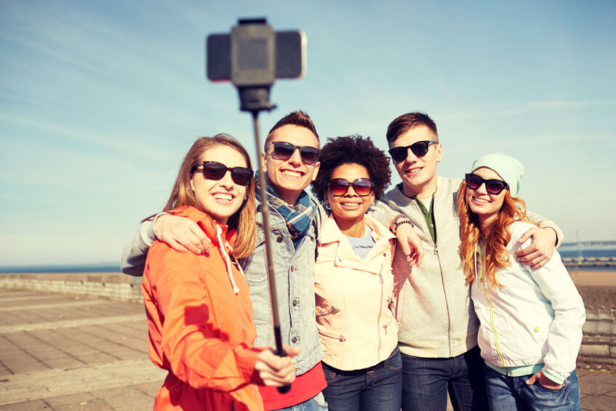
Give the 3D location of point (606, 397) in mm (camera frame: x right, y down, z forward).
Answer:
(2872, 1845, 4137)

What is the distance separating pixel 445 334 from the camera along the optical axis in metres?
2.55

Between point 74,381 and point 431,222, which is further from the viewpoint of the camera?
point 74,381

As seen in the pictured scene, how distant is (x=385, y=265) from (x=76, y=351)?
21.0ft

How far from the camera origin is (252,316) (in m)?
1.82

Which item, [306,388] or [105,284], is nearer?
[306,388]

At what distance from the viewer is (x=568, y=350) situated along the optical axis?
2117 millimetres

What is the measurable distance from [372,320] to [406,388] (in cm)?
58

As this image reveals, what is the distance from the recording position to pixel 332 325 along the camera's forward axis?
237cm

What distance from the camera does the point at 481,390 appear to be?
2.57 m

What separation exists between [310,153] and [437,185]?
1.04 m

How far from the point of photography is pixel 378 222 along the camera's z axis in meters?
2.77

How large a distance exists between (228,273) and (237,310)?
0.16m

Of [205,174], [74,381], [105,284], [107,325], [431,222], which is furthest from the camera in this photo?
[105,284]

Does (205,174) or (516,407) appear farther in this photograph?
(516,407)

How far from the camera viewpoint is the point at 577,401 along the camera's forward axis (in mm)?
2227

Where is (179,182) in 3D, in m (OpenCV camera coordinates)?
(-0.59, -0.10, 1.98)

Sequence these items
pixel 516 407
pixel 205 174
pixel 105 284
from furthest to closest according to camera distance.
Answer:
1. pixel 105 284
2. pixel 516 407
3. pixel 205 174

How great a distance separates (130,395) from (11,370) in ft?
7.90

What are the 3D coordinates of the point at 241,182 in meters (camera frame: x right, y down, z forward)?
(-0.30, -0.10, 1.94)

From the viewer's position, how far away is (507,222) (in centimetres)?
248

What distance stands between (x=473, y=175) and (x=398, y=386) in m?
1.31

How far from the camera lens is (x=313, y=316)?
221 cm
